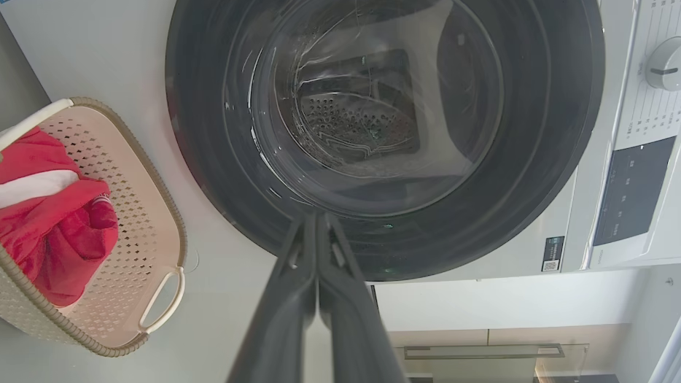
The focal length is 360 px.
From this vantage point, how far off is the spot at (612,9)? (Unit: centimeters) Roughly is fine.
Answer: 33cm
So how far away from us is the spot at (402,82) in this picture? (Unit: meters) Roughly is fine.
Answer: 0.43m
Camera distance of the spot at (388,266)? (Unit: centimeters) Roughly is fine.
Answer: 47cm
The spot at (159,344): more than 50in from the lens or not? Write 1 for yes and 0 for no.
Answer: 0
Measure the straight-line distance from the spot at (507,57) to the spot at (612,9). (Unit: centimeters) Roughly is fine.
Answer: 10cm
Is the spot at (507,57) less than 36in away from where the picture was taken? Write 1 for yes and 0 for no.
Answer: 1
